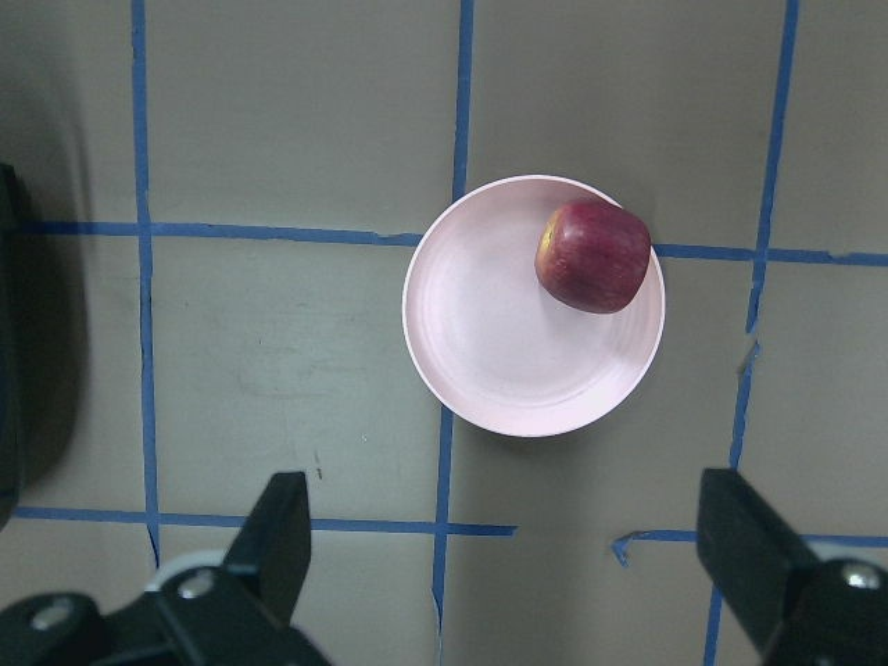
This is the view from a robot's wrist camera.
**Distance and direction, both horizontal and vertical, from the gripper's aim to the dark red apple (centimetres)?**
right 7.3 cm, then up 3.3 cm

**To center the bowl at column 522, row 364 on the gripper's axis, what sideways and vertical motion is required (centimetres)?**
right 3.4 cm, then down 6.1 cm

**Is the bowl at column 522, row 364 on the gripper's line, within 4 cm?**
nope

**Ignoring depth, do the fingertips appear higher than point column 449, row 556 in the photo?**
yep

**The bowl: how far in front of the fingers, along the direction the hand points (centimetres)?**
about 35.0 cm

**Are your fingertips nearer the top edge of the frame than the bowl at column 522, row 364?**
nope

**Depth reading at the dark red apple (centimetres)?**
about 42.7 cm

